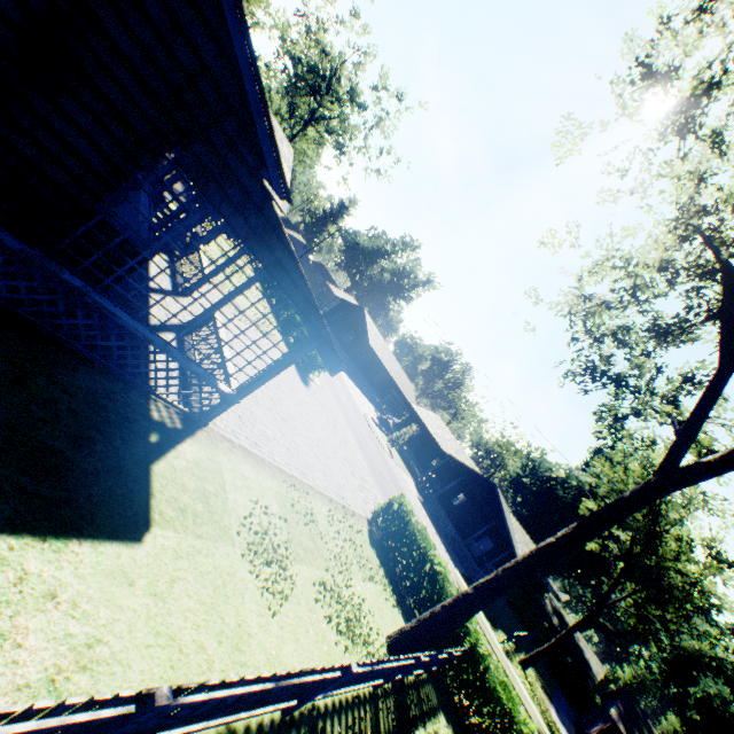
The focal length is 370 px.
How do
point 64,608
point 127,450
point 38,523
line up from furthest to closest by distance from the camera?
1. point 127,450
2. point 38,523
3. point 64,608

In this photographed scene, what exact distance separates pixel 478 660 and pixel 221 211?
572 inches

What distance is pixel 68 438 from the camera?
5172 millimetres

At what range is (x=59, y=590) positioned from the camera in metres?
3.94

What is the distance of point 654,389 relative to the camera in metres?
11.2

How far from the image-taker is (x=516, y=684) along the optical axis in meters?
21.6

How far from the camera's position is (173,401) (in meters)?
7.88

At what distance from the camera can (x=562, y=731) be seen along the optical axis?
26219mm

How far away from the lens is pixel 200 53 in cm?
462

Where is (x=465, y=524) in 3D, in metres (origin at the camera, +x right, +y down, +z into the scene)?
(10.37, 16.68, 38.81)

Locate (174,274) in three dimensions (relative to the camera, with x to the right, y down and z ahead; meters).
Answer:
(-6.81, -3.27, 13.01)

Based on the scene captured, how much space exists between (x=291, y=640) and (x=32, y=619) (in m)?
4.46

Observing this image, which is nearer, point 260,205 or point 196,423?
point 260,205

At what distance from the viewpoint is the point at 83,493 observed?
16.0ft

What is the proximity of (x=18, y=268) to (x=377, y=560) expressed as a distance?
13.1 metres

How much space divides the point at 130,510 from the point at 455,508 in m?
39.4

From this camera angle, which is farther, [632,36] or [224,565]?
[632,36]

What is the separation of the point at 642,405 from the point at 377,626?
10.1 m

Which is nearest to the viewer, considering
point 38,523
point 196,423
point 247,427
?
point 38,523

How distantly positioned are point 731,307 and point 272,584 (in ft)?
47.3

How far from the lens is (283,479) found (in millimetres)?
10633

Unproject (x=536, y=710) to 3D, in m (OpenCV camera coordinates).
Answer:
(10.11, 20.53, 21.94)

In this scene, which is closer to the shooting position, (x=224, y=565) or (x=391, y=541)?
(x=224, y=565)
